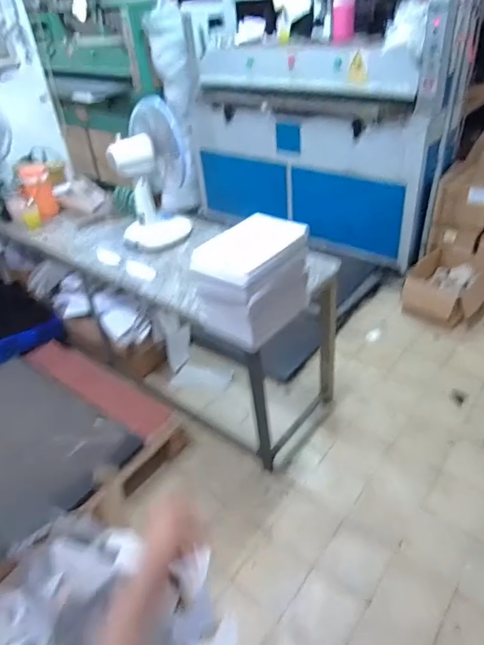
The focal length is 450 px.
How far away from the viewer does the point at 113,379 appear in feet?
7.455

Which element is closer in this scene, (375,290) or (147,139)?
(147,139)

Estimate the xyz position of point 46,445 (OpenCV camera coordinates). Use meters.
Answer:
(-0.731, 0.461, 1.707)

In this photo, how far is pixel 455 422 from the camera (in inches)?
75.26

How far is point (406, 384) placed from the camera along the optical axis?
2.146m

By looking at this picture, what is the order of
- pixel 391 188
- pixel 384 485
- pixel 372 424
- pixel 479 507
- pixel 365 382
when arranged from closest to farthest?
pixel 479 507 → pixel 384 485 → pixel 372 424 → pixel 365 382 → pixel 391 188

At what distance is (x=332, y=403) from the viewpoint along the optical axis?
211.0cm

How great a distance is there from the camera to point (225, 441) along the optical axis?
1921 millimetres

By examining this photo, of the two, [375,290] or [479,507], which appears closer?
[479,507]

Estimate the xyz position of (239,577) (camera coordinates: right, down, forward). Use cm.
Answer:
(-0.6, 87.5, 154.1)

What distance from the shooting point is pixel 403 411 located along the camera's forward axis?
202.5 centimetres

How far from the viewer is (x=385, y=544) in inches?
61.74

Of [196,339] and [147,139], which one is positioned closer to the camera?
[147,139]

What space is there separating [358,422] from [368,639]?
870 mm

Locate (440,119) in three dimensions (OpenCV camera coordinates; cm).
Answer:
(101.9, -103.7, 226.0)

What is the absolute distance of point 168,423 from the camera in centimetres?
199.4

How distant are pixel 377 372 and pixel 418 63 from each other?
1.555m

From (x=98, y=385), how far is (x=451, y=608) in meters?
1.707

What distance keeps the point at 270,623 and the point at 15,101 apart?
8.625 feet

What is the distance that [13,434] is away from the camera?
67.07 inches

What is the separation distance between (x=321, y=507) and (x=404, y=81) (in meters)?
2.123

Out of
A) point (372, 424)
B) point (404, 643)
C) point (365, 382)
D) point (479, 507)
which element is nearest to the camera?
point (404, 643)

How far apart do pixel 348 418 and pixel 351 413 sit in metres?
0.030
